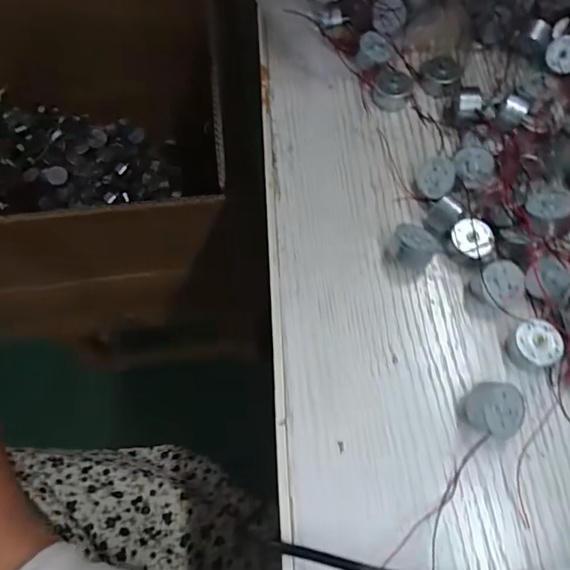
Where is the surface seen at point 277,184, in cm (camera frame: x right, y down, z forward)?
(-0.4, -6.1, 29.5)

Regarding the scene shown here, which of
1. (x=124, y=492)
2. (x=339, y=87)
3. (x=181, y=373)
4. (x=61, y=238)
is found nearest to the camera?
(x=339, y=87)

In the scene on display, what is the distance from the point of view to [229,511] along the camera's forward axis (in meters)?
0.39

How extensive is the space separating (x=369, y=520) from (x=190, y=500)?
0.726ft

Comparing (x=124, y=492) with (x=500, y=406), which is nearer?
(x=500, y=406)

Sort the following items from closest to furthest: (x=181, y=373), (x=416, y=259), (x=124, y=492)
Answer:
1. (x=416, y=259)
2. (x=124, y=492)
3. (x=181, y=373)

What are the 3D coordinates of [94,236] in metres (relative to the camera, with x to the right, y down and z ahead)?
(-0.172, -0.045, 0.462)

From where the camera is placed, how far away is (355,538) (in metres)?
0.21

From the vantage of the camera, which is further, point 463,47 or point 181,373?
point 181,373

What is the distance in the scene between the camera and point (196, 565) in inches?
14.64

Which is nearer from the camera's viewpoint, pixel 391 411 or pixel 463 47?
pixel 391 411

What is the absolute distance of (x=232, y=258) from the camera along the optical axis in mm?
481

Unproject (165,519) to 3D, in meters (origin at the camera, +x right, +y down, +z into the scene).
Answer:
(-0.089, 0.176, 0.386)

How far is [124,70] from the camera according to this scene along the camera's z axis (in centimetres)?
62.9

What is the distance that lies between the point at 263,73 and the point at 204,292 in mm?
256

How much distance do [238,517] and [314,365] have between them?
7.93 inches

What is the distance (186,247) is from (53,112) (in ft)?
0.84

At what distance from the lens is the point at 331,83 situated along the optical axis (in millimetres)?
327

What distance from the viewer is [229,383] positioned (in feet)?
2.98

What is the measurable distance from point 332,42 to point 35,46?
406mm

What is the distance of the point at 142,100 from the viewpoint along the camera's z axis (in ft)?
2.23

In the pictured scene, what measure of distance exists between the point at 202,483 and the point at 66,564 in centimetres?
14.3

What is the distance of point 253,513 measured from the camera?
0.39 metres
